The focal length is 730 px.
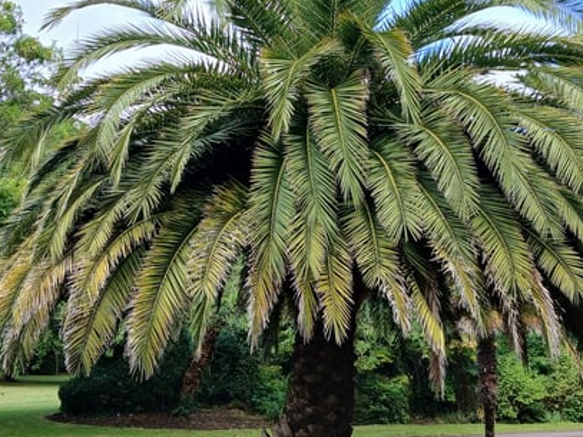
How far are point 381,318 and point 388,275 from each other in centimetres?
545

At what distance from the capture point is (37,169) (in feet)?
26.9

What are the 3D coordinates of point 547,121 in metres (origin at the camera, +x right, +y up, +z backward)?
(2.42, 0.92, -6.92)

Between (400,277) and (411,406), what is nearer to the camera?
(400,277)

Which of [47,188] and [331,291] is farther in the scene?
[47,188]

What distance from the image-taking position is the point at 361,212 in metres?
6.65

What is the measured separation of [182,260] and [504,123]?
318 cm

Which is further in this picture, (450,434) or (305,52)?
(450,434)

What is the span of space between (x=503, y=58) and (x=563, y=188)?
147 centimetres

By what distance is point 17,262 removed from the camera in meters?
7.76

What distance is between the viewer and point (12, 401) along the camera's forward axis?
28914mm

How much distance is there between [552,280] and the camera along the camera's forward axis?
22.9 ft

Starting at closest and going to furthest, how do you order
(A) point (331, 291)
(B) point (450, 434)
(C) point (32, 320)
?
1. (A) point (331, 291)
2. (C) point (32, 320)
3. (B) point (450, 434)

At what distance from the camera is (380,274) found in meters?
6.19

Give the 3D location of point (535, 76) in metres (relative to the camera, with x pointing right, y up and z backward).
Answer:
(2.48, 1.45, -7.48)

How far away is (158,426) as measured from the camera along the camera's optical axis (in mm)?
20370

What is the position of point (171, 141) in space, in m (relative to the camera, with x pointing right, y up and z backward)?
(-1.19, 0.76, -7.17)

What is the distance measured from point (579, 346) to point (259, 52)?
5.24 meters

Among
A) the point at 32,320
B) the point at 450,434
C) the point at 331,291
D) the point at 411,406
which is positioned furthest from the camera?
the point at 411,406

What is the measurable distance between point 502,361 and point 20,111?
1623 cm

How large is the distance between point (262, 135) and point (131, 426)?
15.3 metres

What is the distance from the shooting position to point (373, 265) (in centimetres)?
628

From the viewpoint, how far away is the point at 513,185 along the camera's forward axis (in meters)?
6.34
